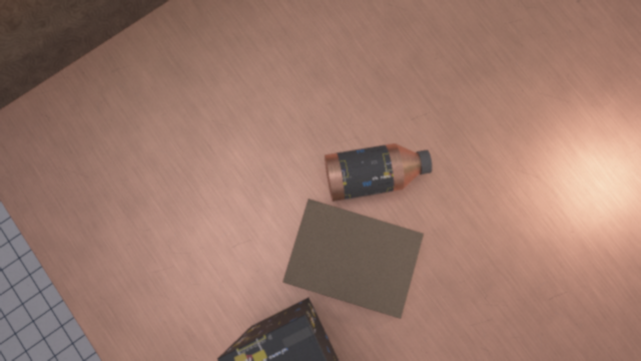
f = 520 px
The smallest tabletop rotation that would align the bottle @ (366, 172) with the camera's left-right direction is 10 deg.
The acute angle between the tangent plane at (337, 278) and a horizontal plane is 0 deg.
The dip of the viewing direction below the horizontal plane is 81 deg.
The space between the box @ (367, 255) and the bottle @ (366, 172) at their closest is 0.005 metres.
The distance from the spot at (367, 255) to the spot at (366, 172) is 0.103 metres.
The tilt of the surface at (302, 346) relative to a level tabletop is 0 deg.
